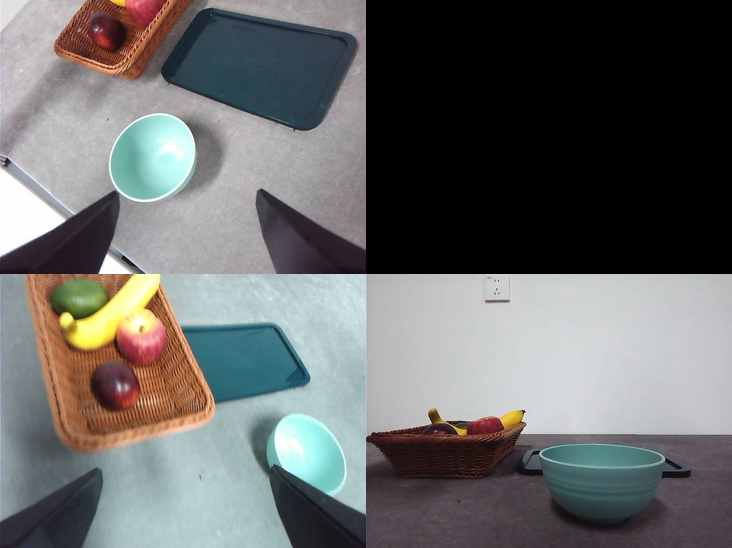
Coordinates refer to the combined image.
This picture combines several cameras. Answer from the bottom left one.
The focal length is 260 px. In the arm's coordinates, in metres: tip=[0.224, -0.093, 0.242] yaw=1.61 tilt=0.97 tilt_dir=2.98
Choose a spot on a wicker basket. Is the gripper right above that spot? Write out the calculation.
Wicker basket: pixel (189, 408)
Going straight down, the gripper lands at: (136, 539)
Offset right in the picture ≈ 0.053 m
Offset up in the picture ≈ 0.162 m
Picture right, in the arm's axes = (cos(yaw), sin(yaw)) = (cos(1.61), sin(1.61)) = (-0.039, 0.999)
Picture up, in the arm's axes = (-sin(yaw), cos(yaw)) = (-0.999, -0.039)
Move = offset right × picture right + offset up × picture up = 0.053 × (-0.039, 0.999) + 0.162 × (-0.999, -0.039) = (-0.164, 0.047) m
Target = tip + move = (0.224, -0.093) + (-0.164, 0.047) = (0.060, -0.046) m
Distance to move = √((-0.164)² + 0.047²) = 0.171 m
Lined up (within 0.02 m)? 0.171 ≥ 0.02, so no
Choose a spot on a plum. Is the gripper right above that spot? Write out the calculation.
Plum: pixel (116, 383)
Going straight down, the gripper lands at: (136, 539)
Offset right in the picture ≈ -0.048 m
Offset up in the picture ≈ 0.158 m
Picture right, in the arm's axes = (cos(yaw), sin(yaw)) = (cos(1.61), sin(1.61)) = (-0.039, 0.999)
Picture up, in the arm's axes = (-sin(yaw), cos(yaw)) = (-0.999, -0.039)
Move = offset right × picture right + offset up × picture up = -0.048 × (-0.039, 0.999) + 0.158 × (-0.999, -0.039) = (-0.156, -0.054) m
Target = tip + move = (0.224, -0.093) + (-0.156, -0.054) = (0.068, -0.147) m
Distance to move = √((-0.156)² + (-0.054)²) = 0.165 m
Lined up (within 0.02 m)? 0.165 ≥ 0.02, so no
